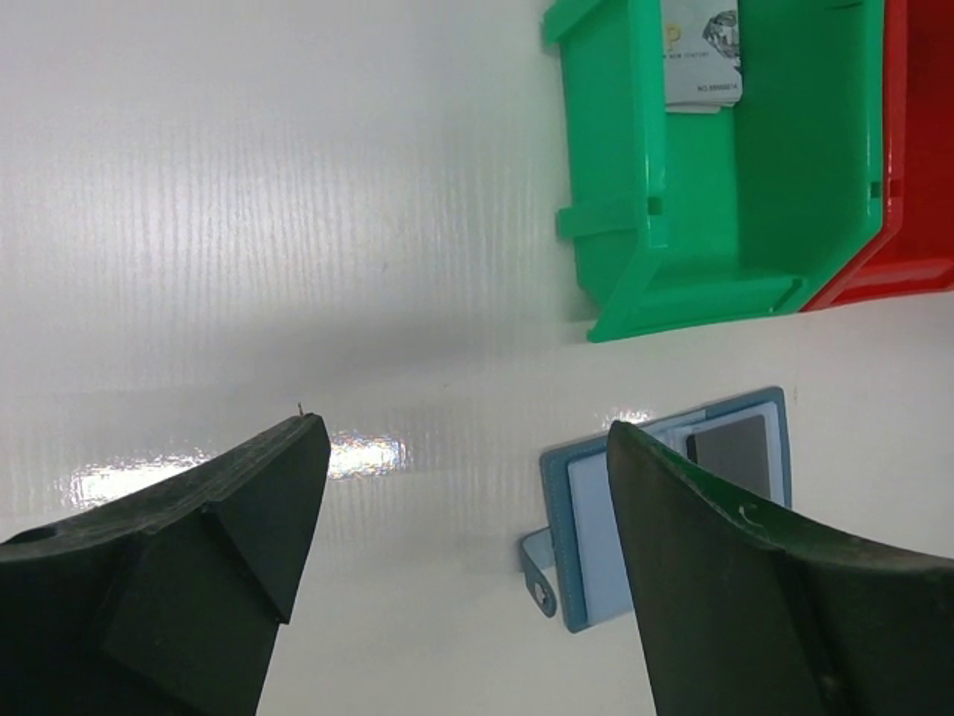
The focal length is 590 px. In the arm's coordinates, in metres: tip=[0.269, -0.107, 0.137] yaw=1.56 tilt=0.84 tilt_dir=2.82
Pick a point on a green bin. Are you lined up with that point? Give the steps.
Green bin: pixel (704, 217)
Where the gripper would land if it went straight down: (388, 372)
Gap right in the image ~ 0.168 m
Gap up in the image ~ 0.078 m
Image right, in the arm's axes = (cos(yaw), sin(yaw)) = (cos(1.56), sin(1.56)) = (0.011, 1.000)
Image up, in the arm's axes = (-sin(yaw), cos(yaw)) = (-1.000, 0.011)
Move = gap right * image right + gap up * image up = 0.168 * (0.011, 1.000) + 0.078 * (-1.000, 0.011) = (-0.076, 0.169) m
New position = tip + move = (0.269, -0.107) + (-0.076, 0.169) = (0.193, 0.062) m
Length of the move = sqrt((-0.076)**2 + 0.169**2) = 0.185 m
Lined up (within 0.02 m)? 0.185 >= 0.02, so no
